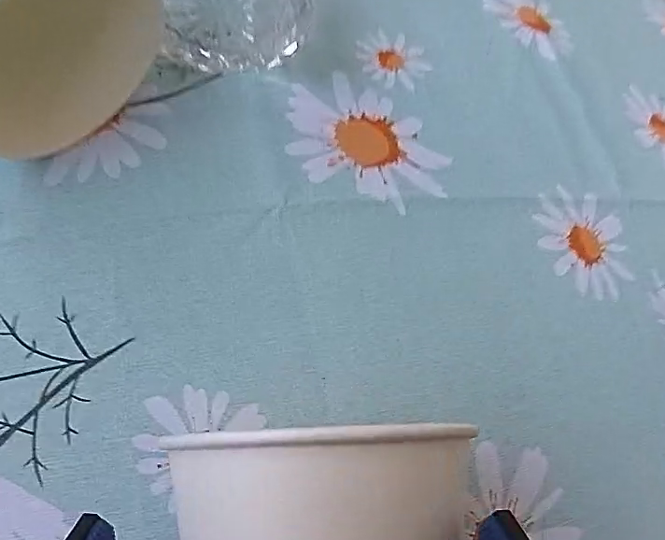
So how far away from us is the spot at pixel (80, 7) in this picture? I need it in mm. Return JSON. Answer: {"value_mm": 151}
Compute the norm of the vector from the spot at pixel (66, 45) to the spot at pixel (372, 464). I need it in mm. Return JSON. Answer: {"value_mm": 150}
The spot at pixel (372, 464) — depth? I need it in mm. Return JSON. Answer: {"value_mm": 97}
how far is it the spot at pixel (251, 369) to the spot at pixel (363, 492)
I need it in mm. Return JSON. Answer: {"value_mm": 85}
